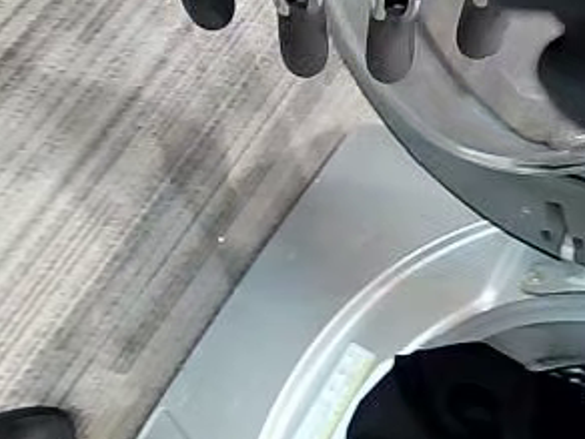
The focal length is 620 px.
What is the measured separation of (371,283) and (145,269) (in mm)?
227

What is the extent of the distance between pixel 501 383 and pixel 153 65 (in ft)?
1.313

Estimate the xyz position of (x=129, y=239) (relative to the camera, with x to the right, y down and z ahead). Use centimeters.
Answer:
(-14.8, 1.7, 60.7)

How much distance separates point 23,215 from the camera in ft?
1.849

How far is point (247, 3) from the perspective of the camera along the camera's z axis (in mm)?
609

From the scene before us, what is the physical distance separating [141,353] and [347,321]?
0.230 metres

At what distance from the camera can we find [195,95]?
0.606m

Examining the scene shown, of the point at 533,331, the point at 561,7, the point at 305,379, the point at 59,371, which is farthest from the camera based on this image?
the point at 59,371

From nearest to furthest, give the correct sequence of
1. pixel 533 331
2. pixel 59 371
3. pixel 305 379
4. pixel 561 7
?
pixel 561 7, pixel 533 331, pixel 305 379, pixel 59 371

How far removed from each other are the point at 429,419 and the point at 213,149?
0.331 meters

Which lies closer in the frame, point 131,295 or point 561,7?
point 561,7

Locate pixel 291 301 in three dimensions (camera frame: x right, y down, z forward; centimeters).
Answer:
(0.1, 7.2, 57.3)

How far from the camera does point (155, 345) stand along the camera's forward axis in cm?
64.4

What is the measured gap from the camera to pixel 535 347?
16.66 inches

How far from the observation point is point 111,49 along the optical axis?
1.844ft

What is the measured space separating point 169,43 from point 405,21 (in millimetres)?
447

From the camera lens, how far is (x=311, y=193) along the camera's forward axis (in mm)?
637

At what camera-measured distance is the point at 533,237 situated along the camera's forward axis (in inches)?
15.63

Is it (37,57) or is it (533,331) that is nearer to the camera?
(533,331)

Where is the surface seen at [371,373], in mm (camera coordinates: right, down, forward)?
(62, 118, 494)

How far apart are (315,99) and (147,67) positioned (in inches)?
7.07

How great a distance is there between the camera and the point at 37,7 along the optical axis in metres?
0.529
